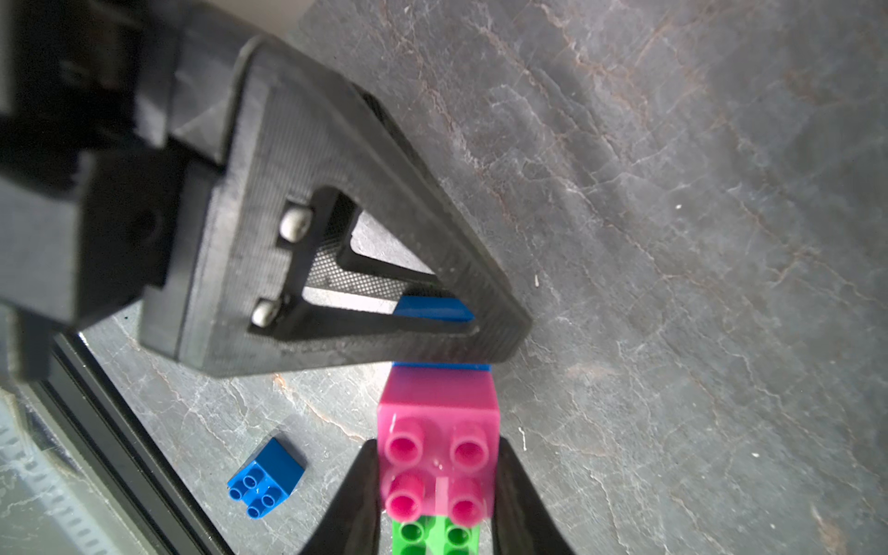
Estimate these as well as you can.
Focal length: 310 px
If I stand where the camera is, which way do I move my hand to go from the blue brick seen at (263, 484) to the green brick seen at (430, 536), right or left? Return JSON. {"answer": "right"}
Were the wrist camera rolled upside down about its lens axis, would the pink brick seen at (439, 407) show up to the left or right of the blue brick seen at (263, 484)? Return JSON. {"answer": "left"}
Subtracting the camera distance of the pink brick seen at (439, 407) from that of the blue brick seen at (263, 484), is the result positive or negative? Return JSON. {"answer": "positive"}
